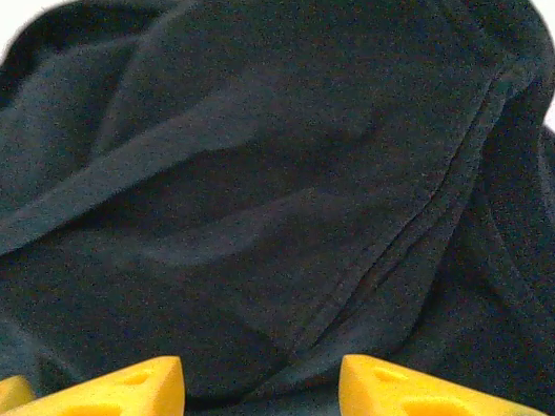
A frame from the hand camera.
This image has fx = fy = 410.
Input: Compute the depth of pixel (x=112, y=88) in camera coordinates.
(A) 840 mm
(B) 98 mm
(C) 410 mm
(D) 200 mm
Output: D
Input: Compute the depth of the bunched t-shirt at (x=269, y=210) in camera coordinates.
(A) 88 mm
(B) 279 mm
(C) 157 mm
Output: C
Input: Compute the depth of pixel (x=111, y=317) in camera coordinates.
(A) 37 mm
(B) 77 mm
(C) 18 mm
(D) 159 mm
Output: D
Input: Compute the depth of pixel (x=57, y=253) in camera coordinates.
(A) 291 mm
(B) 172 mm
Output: B
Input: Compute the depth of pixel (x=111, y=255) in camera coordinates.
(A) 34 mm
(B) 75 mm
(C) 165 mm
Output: C
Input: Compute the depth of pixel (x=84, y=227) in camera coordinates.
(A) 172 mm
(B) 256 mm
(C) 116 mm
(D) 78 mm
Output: A
